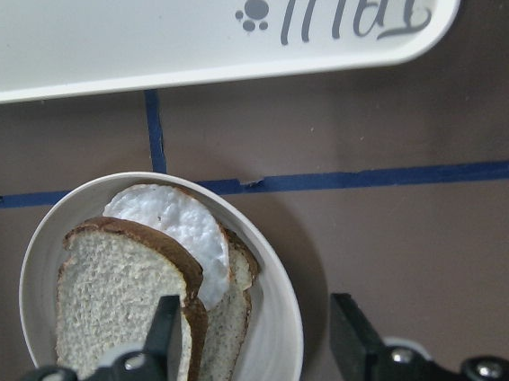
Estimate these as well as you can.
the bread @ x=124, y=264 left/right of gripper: left
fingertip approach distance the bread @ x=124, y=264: 0.081 m
